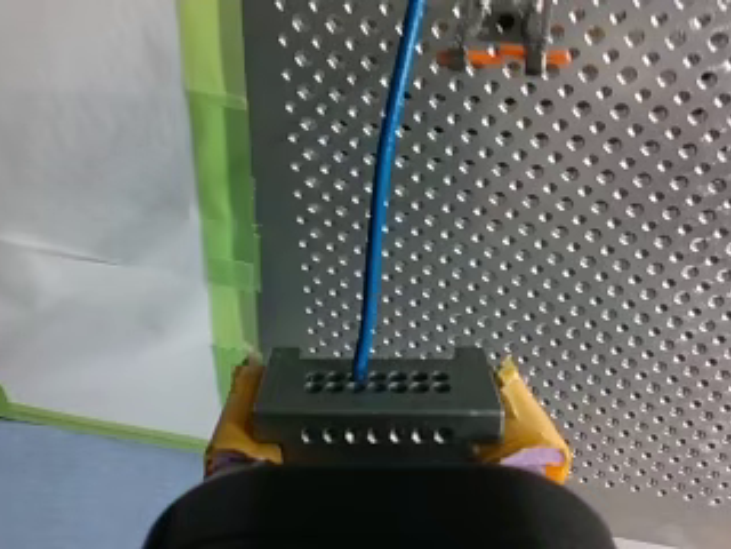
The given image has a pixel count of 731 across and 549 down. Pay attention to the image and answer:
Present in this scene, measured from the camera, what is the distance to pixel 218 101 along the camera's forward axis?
43.6 cm

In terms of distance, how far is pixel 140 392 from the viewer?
0.63 m

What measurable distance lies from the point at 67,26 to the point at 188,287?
0.20 m

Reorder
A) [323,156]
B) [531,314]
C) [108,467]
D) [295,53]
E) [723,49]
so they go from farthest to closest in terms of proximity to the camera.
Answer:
[108,467] > [531,314] > [323,156] > [295,53] > [723,49]

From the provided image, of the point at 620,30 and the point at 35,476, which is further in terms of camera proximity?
the point at 35,476

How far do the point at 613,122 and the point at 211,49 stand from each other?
0.779 ft

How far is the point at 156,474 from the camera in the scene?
71.6 cm

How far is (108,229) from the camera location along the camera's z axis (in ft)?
1.74

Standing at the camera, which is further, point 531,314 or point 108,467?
point 108,467

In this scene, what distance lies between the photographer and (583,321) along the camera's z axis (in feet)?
1.53

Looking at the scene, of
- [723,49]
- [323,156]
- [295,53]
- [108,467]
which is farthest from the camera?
[108,467]

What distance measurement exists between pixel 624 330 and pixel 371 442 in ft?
1.28

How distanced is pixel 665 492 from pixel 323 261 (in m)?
0.33

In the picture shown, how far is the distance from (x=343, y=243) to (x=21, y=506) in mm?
530

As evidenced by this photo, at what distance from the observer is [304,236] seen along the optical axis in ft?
1.58

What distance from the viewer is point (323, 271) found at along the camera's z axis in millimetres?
493

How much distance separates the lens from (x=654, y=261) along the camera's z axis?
0.43m

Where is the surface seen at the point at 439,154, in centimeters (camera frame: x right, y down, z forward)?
(4.5, -7.3, 42.1)

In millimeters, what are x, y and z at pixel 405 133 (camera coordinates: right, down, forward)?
(24, -85, 420)

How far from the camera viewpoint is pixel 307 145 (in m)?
0.44

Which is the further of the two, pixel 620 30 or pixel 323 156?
pixel 323 156

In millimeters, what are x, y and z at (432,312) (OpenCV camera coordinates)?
(48, 27, 492)

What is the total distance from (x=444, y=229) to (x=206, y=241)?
0.579 ft
